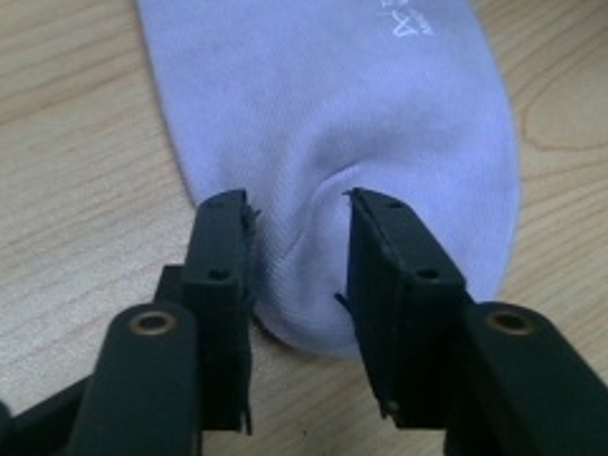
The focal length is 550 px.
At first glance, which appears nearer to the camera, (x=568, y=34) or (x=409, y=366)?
(x=409, y=366)

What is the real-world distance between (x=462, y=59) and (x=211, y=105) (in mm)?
53

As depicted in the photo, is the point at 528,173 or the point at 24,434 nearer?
the point at 24,434

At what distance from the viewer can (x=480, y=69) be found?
0.387ft

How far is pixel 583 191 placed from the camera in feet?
0.448

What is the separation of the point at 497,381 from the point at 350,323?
3.4cm

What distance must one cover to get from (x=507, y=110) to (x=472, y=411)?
72 mm

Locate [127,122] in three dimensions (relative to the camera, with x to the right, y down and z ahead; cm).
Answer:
(-3.9, -2.3, 11.7)

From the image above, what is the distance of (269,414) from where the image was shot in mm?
106

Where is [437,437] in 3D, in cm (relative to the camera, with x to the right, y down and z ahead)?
(2.5, 4.0, 11.1)

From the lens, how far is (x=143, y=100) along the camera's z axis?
0.119 m

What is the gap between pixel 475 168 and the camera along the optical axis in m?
0.108

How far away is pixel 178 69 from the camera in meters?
0.111

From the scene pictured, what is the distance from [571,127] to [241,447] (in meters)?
0.108

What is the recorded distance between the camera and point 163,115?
116 mm

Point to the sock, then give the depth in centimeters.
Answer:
(315, 41), 10.9 centimeters

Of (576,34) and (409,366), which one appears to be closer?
(409,366)

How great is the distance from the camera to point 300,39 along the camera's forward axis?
0.358 ft
